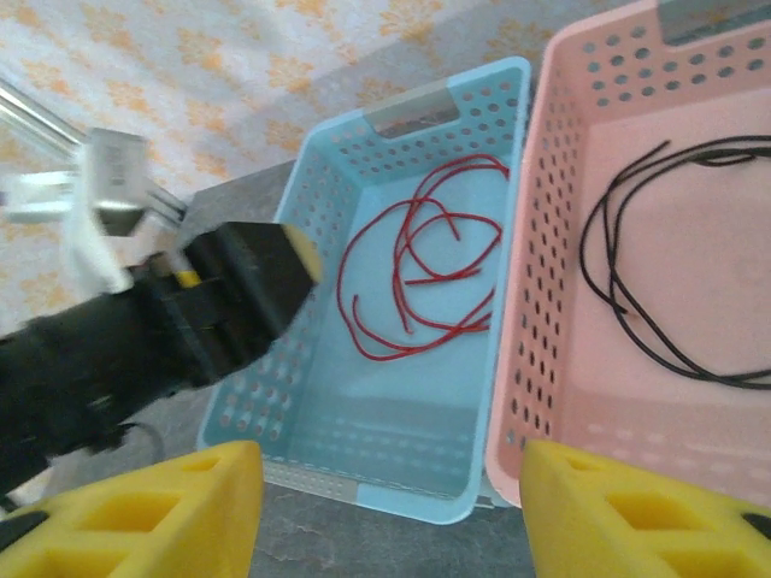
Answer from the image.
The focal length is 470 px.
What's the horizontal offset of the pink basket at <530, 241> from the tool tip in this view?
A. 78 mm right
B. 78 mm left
A. 78 mm right
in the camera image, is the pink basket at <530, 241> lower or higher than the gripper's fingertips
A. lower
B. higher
B. higher
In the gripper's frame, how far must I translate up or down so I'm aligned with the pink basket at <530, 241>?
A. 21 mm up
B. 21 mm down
B. 21 mm down
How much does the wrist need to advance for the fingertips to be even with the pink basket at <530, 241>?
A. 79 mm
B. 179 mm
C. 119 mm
B. 179 mm
